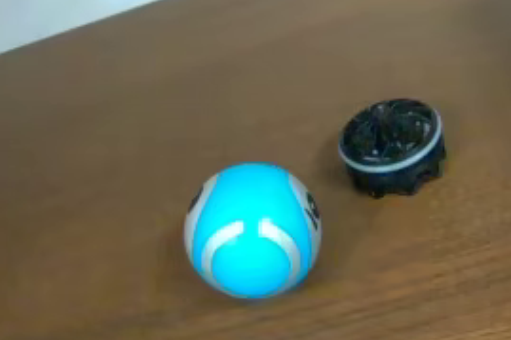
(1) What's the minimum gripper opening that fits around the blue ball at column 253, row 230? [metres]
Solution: It measures about 0.057m.
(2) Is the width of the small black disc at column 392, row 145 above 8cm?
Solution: no
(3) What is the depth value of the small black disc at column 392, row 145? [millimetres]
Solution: It's 304mm away.
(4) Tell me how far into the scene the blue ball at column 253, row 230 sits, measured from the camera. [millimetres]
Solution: That's 250mm.
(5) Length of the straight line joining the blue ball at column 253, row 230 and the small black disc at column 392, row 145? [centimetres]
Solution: It comes to 9.0cm.
